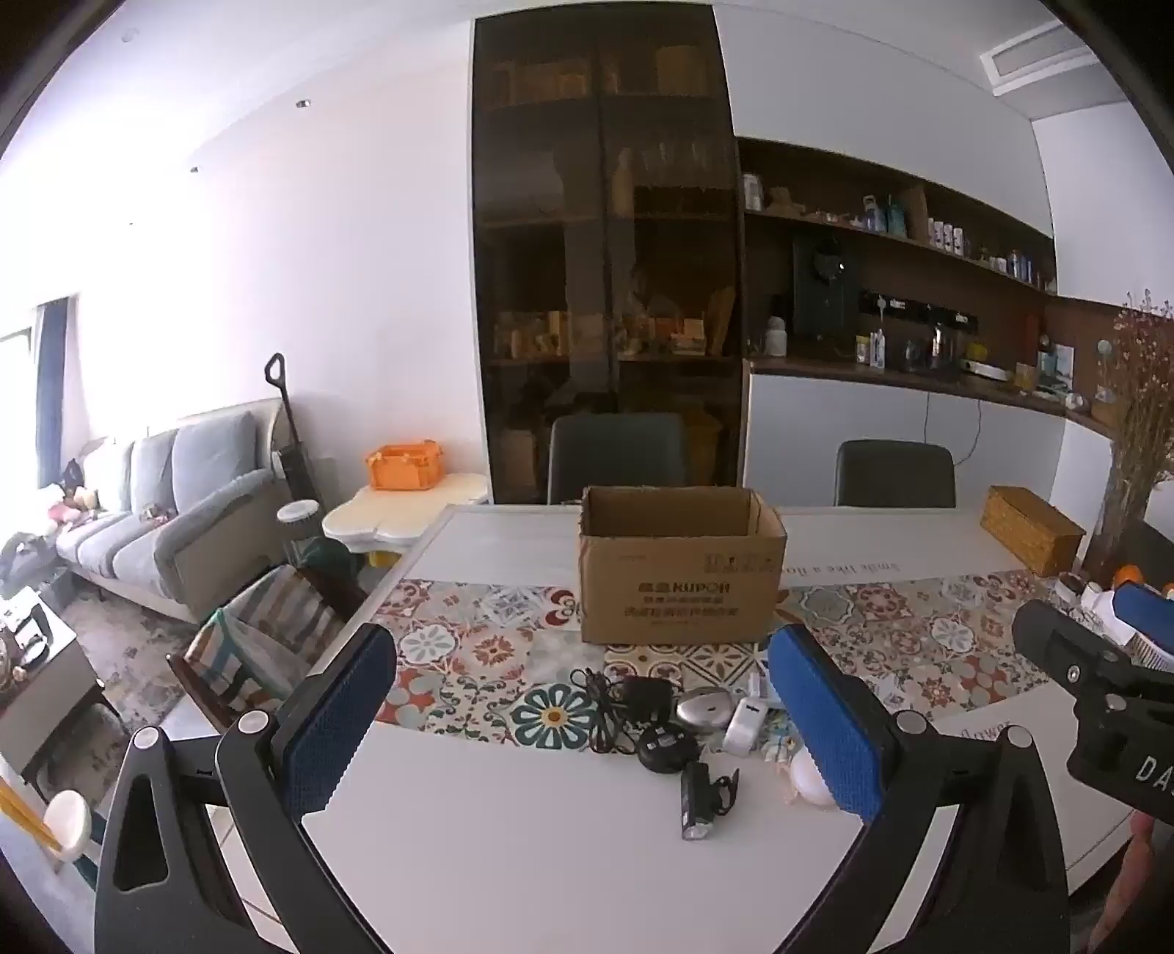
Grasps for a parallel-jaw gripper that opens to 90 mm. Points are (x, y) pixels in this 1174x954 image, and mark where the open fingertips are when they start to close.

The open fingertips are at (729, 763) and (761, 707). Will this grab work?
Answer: Yes

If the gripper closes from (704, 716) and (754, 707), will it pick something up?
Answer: No

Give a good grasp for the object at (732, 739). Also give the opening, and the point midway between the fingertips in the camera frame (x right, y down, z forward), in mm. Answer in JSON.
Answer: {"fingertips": [[721, 726], [767, 740]], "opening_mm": 50, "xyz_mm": [157, 227, 376]}

